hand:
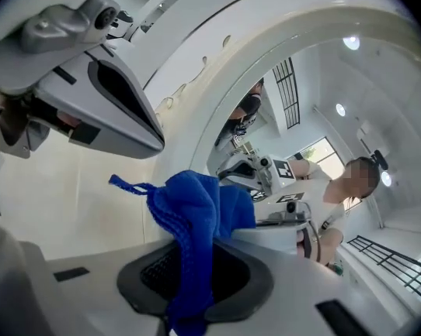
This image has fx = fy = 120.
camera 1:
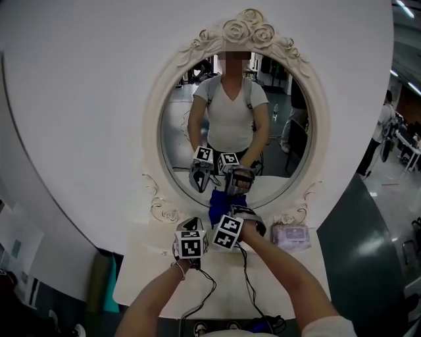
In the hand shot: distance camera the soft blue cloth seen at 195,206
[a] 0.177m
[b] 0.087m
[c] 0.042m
b

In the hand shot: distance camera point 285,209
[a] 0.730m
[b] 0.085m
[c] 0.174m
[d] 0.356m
c

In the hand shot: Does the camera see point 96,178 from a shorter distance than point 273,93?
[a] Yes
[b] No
a

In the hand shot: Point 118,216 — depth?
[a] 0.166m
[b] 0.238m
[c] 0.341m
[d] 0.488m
a

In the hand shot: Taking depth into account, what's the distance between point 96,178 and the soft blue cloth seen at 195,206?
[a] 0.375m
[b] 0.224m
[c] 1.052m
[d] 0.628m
b

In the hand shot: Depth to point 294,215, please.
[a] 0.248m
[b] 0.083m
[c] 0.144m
c

